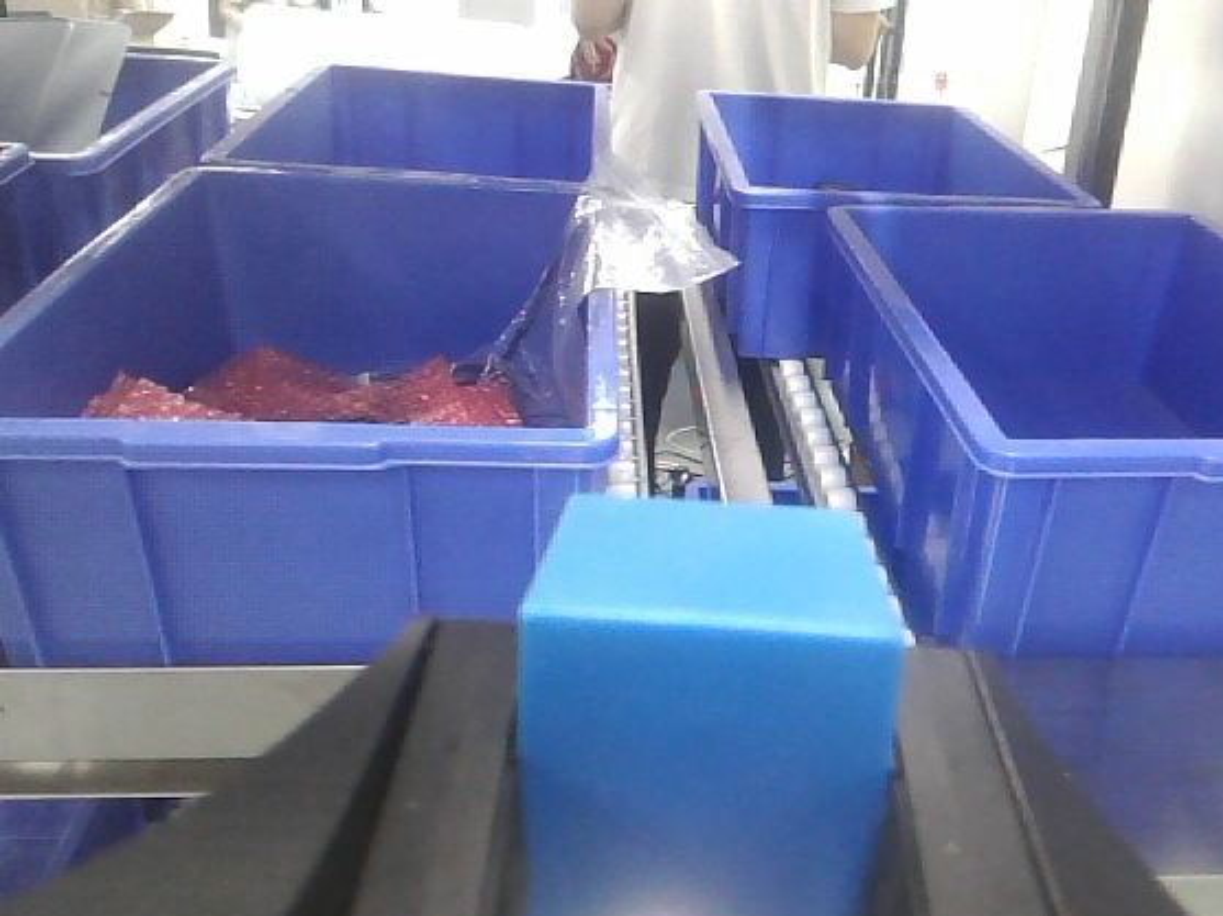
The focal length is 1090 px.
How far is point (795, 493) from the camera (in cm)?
93.0
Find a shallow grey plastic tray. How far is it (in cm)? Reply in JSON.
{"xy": [71, 84], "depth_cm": 120.2}
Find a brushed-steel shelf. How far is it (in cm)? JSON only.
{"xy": [154, 715], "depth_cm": 61.8}
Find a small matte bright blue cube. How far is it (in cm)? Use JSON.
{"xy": [705, 723], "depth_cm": 9.4}
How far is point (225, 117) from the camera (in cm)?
131.8
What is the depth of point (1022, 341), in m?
1.06
